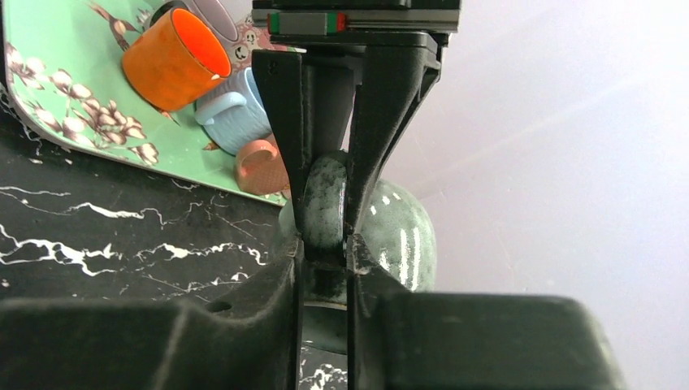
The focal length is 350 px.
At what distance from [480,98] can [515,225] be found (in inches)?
9.14

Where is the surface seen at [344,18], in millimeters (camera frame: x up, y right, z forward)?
(65, 0, 127)

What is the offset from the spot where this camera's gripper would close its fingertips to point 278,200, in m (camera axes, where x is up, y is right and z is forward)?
(0.015, -0.099, 0.413)

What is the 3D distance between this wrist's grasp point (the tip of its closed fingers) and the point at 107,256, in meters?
0.229

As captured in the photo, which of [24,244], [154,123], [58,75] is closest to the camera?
[24,244]

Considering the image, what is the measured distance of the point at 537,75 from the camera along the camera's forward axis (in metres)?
0.595

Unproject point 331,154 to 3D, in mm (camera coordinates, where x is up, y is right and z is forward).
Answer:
(18, -6, 149)

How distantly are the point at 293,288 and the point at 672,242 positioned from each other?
2.044 ft

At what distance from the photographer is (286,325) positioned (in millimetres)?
77

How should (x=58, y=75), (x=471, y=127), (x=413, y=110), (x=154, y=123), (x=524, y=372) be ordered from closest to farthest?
(x=524, y=372) → (x=413, y=110) → (x=58, y=75) → (x=154, y=123) → (x=471, y=127)

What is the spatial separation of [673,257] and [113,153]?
2.316 ft

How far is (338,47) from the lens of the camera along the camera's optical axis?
0.149m

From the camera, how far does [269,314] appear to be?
6.5cm

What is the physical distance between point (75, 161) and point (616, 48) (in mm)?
732

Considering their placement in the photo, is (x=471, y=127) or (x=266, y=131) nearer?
(x=266, y=131)

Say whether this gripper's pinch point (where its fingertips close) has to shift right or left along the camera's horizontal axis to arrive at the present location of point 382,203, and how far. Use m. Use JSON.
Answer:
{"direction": "right", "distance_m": 0.026}

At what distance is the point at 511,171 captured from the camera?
0.593m

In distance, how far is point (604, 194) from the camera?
0.533m

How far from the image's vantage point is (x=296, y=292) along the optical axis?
3.81 inches

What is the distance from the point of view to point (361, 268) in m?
0.099

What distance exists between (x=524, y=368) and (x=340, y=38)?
123 millimetres

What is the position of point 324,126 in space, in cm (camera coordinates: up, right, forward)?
(3.2, -0.9, 15.8)

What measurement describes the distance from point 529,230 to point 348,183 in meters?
0.526

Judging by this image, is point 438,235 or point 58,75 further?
point 438,235

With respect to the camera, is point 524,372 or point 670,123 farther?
point 670,123

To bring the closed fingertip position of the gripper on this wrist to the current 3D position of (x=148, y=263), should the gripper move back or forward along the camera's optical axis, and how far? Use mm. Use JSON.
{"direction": "forward", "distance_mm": 162}

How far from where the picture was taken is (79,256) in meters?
0.262
